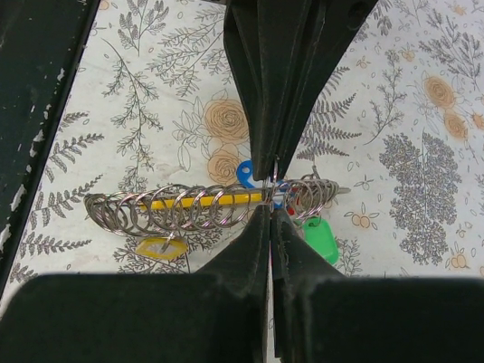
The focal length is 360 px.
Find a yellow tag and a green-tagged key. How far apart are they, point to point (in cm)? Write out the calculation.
Yellow tag: pixel (149, 247), depth ≈ 21.7 cm
Green-tagged key: pixel (318, 234), depth ≈ 23.9 cm
Difference in the image plane ≈ 10.7 cm
Depth difference = 23.9 - 21.7 = 2.2 cm
Total distance = sqrt(difference in the image plane^2 + depth difference^2) = sqrt(10.7^2 + 2.2^2) = 10.9 cm
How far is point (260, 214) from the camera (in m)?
0.134
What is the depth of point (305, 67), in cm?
13.4
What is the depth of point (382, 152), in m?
0.315
